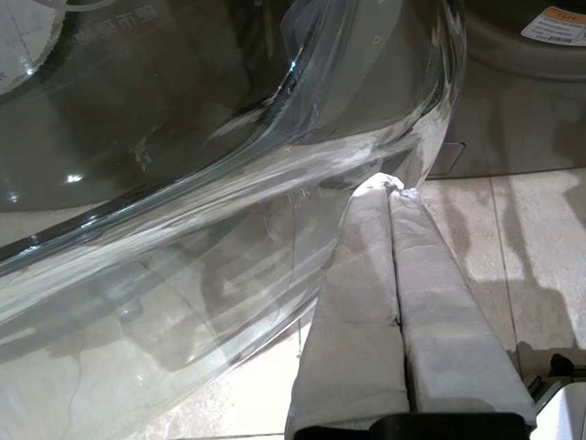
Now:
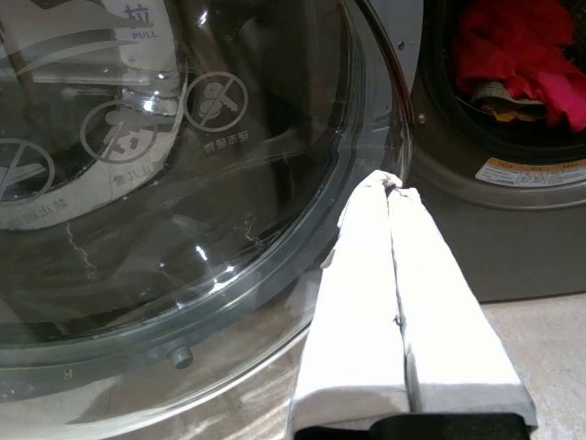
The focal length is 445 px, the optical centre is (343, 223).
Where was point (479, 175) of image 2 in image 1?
[527, 31]
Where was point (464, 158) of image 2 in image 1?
[512, 9]
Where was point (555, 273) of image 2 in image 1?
out of view
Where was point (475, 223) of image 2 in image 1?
[509, 95]
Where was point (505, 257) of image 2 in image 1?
[537, 132]
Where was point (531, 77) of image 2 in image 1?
out of view
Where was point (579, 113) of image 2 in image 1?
out of view
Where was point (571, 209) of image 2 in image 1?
out of view
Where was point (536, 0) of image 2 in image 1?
out of view
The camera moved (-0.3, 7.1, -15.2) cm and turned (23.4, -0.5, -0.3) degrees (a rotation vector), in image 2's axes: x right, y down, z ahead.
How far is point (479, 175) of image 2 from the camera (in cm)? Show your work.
Same point in image 1: (527, 31)
Lens distortion: small
With the camera's turn undone = (527, 31) rotated by (-23.4, 0.5, 0.3) degrees = (517, 224)
Shift in y = 224 - 175 = 49 px
Pixels from centre = 224 - 223 = 1 px
Depth = (focal length · move down - pixels from centre · move ahead) / shift = (445 · 7.1 - 1 · (-15.2)) / 49 = (3159.5 - (-15.2)) / 49 = 3174.7 / 49 = 64.8 cm
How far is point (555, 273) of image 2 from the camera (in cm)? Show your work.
Same point in image 1: out of view, so can't triangulate
Depth ≈ 84.3 cm
